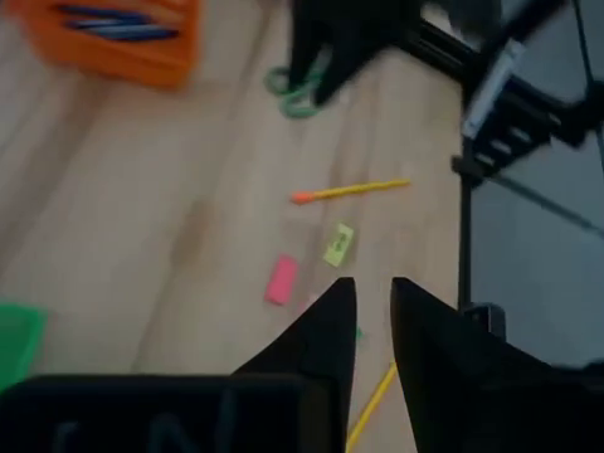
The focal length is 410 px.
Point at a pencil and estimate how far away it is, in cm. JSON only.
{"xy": [385, 383], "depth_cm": 42.5}
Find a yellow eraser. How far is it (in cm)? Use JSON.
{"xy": [344, 234], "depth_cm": 47.0}
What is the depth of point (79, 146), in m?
0.378
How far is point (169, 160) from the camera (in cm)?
41.2
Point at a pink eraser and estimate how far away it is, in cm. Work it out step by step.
Position in the image: (282, 281)
Edge pixels: (275, 303), (290, 257)
Apparent span = √((290 - 275)² + (303 - 257)²) = 48 px
Actual span ≈ 5.1 cm
Distance = focal length × actual span / apparent span = 410 × 5.1 / 48 = 43.6 cm
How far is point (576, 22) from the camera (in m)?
3.097
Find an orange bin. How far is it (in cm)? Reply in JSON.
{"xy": [156, 63], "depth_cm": 39.6}
